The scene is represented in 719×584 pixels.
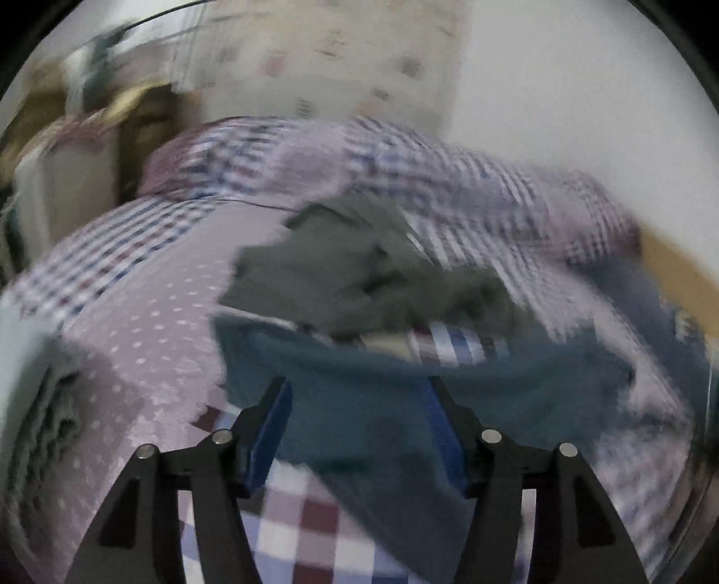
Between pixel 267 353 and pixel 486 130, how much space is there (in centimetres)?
128.8

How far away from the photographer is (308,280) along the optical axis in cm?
31.8

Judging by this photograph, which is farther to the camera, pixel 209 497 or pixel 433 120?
pixel 433 120

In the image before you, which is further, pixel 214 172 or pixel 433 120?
pixel 433 120

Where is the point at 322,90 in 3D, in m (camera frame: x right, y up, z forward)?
(-0.135, 0.926, 0.877)

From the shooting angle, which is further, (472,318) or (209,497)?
(472,318)

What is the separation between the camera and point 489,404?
0.755 ft

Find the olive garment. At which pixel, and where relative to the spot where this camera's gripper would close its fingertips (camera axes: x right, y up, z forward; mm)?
(359, 265), offset (6, 87, 186)

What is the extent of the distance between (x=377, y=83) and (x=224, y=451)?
4.158 ft

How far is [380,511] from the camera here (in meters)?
0.155

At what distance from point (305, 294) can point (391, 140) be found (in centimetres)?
61.4

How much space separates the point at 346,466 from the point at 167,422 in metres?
0.142

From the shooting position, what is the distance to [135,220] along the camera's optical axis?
469mm

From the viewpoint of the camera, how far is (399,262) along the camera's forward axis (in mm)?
331

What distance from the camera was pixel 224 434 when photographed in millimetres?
71

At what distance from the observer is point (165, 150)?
1.963 feet

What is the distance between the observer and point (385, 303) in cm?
30.5

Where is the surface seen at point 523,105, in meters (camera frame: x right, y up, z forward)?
(0.773, 0.946, 0.820)
